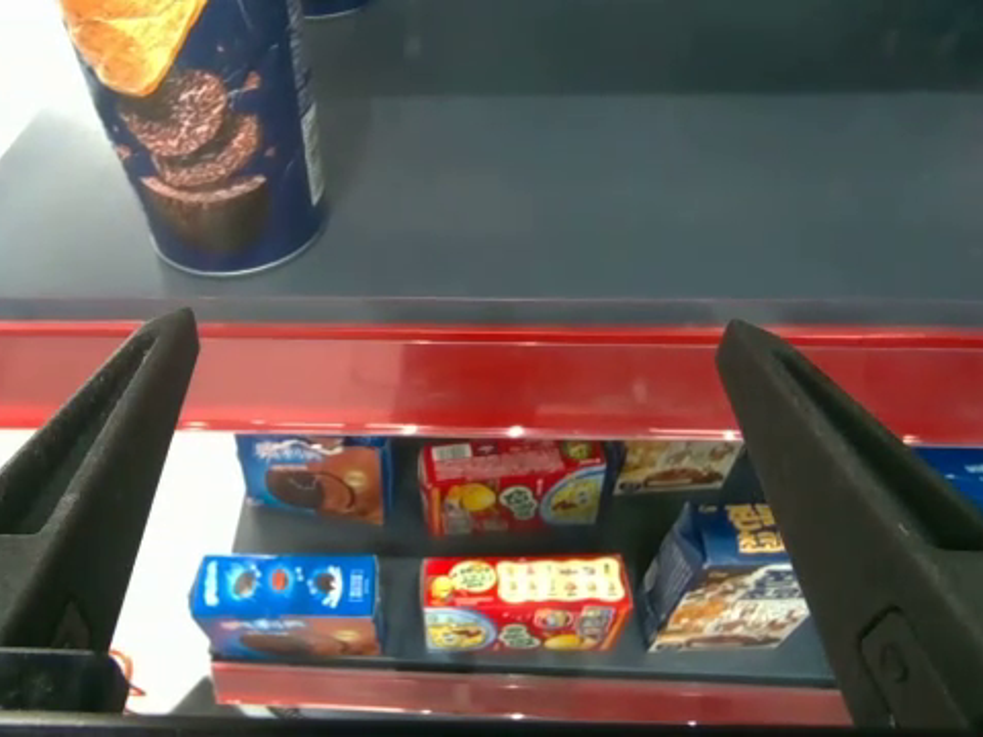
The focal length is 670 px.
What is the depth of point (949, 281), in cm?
21.4
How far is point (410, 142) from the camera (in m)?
0.270
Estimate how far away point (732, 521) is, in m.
0.428
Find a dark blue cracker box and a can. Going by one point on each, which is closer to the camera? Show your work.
Dark blue cracker box: at (283, 607), depth ~ 47.4 cm
Can: at (191, 62), depth ~ 17.2 cm
Comparison: 17.2 < 47.4
Closer: can
